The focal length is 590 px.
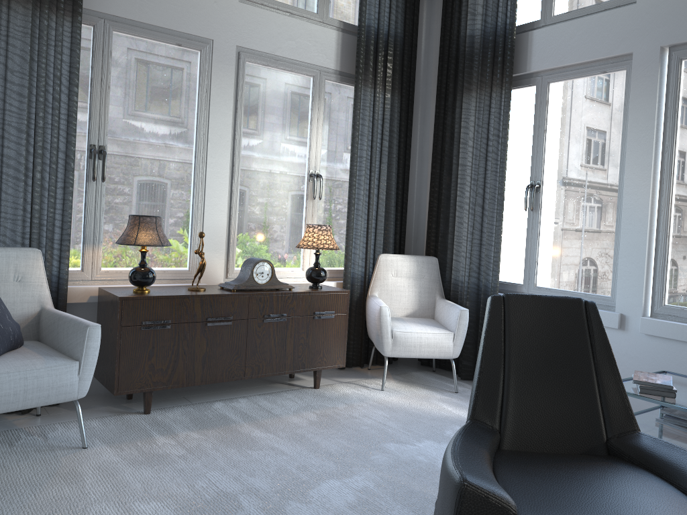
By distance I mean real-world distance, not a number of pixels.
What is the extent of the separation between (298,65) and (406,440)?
8.10ft

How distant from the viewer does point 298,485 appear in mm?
2295

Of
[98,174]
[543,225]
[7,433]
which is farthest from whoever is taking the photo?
[543,225]

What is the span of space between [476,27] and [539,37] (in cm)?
47

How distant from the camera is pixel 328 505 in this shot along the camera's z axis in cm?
215

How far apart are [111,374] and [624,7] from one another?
3.42 meters

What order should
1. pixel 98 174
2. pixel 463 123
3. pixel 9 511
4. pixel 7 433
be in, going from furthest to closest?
pixel 463 123
pixel 98 174
pixel 7 433
pixel 9 511

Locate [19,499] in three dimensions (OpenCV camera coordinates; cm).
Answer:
(-113, 92, 207)

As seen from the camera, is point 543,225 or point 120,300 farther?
point 543,225

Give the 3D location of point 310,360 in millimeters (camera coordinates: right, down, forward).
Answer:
(-198, 756, 3546)

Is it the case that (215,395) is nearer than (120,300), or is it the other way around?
(120,300)

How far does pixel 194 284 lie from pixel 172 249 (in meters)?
0.24

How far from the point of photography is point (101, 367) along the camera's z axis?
3062mm

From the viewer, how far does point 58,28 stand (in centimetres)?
297

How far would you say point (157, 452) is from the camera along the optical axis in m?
2.53

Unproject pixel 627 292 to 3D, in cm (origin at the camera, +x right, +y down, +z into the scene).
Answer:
(159, 33, 333)

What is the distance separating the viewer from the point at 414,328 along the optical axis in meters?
3.74

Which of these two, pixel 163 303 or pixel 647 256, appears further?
pixel 647 256

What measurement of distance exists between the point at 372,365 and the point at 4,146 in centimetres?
273

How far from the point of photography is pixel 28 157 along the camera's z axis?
291 cm

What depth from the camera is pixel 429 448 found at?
2.75m

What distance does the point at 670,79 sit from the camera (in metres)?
3.21

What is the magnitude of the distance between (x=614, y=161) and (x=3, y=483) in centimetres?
339
